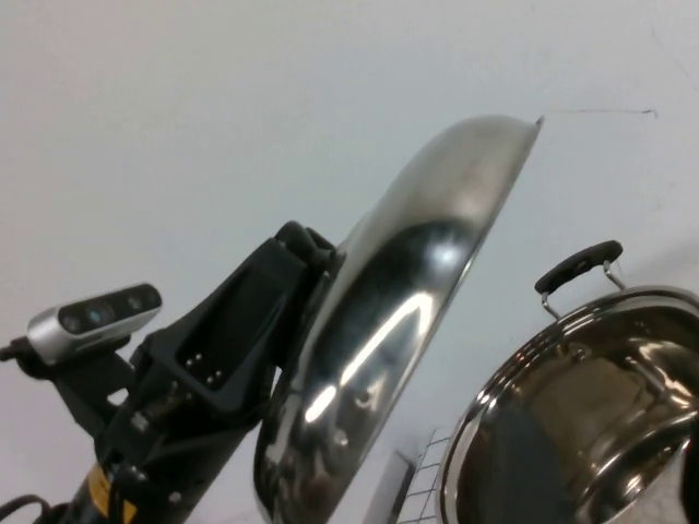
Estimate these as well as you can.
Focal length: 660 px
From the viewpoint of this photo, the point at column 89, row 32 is 26.7 in away.
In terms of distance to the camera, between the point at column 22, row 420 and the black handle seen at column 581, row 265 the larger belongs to the point at column 22, row 420.
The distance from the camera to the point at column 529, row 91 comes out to 22.1 in.
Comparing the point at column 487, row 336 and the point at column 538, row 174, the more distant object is the point at column 487, row 336.
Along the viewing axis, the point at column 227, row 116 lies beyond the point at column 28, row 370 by 13.6 in.
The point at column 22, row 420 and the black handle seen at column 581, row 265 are 37.5 in apart.
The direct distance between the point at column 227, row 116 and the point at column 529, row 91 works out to 11.9 in.
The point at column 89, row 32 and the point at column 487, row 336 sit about 20.9 in from each other.
